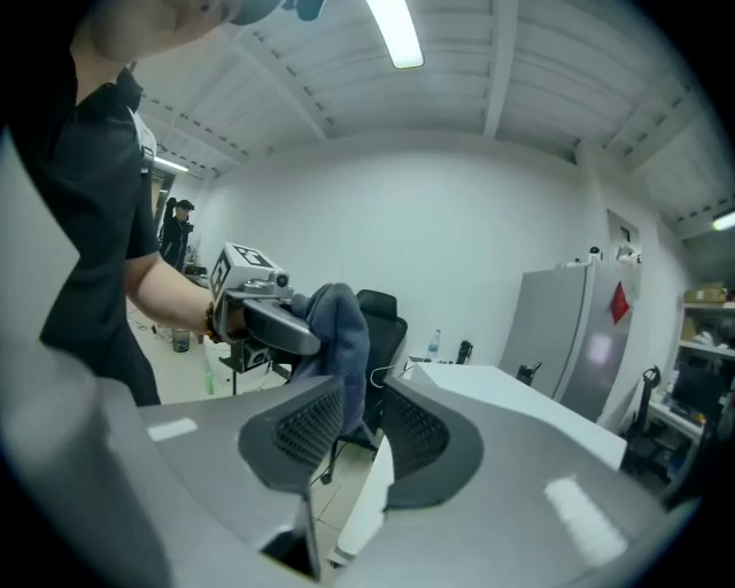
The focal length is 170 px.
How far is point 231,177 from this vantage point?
7.792 feet

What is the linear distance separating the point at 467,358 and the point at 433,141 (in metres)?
1.834

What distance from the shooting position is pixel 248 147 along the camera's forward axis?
1.807 meters

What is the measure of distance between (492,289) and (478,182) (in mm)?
858

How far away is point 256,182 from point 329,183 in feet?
4.564

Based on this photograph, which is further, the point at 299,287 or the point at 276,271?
the point at 299,287

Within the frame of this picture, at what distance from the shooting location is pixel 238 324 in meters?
0.172

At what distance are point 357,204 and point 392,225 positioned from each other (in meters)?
0.390

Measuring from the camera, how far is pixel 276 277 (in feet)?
0.701

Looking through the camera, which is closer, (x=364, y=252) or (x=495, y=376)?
(x=495, y=376)

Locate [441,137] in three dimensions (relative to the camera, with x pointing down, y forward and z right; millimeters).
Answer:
(-1399, 1195, 685)

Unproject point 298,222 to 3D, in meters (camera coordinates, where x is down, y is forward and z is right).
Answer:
(-0.721, 1.685, -0.717)

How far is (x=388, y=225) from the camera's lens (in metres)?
1.350

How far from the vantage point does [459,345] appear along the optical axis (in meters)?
1.132

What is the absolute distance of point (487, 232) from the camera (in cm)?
108.4

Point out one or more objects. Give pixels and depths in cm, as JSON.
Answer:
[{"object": "cloth", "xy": [341, 333], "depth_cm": 14.0}]

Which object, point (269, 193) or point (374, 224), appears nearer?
point (374, 224)

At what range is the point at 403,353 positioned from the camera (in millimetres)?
1272
